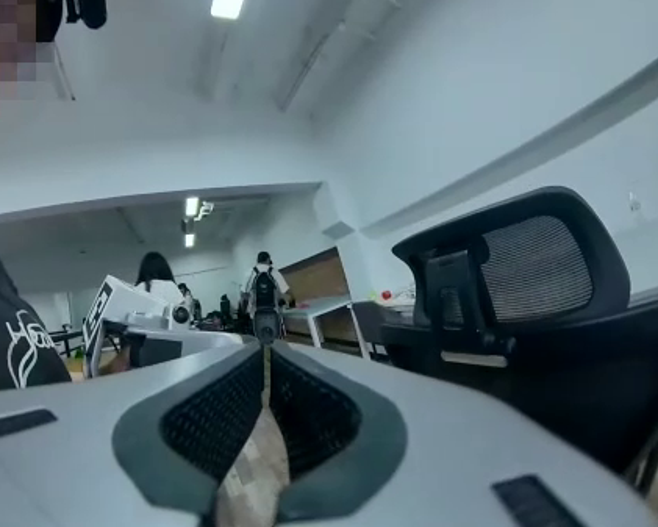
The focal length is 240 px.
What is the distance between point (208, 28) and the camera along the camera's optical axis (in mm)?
1228

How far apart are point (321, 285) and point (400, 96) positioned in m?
2.574

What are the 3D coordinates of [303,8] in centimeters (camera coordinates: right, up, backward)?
(-7.2, 215.9, -134.3)

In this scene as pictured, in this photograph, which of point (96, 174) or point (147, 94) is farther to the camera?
point (147, 94)

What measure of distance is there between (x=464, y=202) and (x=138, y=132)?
9.504ft

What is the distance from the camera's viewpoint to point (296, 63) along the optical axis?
191.1 centimetres

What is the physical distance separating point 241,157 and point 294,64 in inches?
46.12

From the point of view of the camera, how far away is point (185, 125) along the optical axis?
5.795 ft

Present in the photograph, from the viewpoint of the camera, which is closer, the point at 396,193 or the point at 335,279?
the point at 396,193

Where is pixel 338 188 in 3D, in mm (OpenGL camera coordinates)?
(121, 809, -2520)

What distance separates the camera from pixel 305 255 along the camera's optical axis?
11.637 feet

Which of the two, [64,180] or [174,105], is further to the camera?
[174,105]

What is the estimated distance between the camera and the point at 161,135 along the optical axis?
1.636 meters

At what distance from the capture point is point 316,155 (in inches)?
100.42

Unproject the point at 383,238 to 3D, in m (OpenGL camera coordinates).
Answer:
(0.554, 0.243, -2.421)

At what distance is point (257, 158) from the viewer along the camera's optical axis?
2.147 m

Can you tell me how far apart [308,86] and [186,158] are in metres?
1.543

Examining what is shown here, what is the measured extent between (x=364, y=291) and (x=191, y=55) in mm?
2988

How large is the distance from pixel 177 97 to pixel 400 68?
221.5 cm

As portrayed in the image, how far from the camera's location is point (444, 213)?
186.6 centimetres

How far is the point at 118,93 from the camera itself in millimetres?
1362
